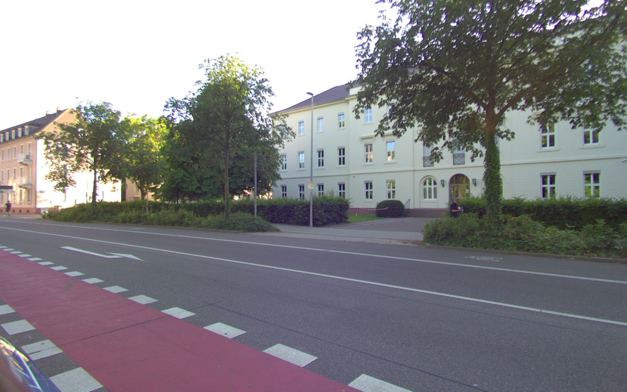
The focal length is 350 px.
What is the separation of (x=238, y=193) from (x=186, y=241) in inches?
759

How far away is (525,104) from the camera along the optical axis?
12091 millimetres

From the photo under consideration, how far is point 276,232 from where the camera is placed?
63.0 ft

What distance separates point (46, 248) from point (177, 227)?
1031 cm

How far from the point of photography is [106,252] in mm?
10171

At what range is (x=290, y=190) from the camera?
45191 mm

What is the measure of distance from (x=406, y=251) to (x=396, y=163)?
25.7 metres

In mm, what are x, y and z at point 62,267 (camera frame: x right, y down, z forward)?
(-5724, 1592, 7737)

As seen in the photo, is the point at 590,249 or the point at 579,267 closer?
the point at 579,267

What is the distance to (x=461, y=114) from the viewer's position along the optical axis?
13.5 meters

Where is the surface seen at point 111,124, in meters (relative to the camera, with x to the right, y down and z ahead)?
(-17.87, -6.13, 29.93)

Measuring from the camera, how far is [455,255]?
10357mm

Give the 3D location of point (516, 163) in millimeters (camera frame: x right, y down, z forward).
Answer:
(16539, -2622, 28921)

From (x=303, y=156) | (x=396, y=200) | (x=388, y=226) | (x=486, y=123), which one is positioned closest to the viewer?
(x=486, y=123)

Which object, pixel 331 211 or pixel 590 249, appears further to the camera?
pixel 331 211

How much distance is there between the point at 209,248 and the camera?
1135 centimetres

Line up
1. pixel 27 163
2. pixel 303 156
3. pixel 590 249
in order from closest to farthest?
pixel 590 249, pixel 303 156, pixel 27 163

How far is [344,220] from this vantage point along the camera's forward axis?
25.2 metres

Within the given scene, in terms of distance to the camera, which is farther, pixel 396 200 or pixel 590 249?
pixel 396 200

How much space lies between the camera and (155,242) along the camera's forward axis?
1315 cm

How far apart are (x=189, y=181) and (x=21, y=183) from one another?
36.2 metres

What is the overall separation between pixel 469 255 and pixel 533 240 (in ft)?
7.51

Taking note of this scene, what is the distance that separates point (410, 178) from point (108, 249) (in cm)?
2908
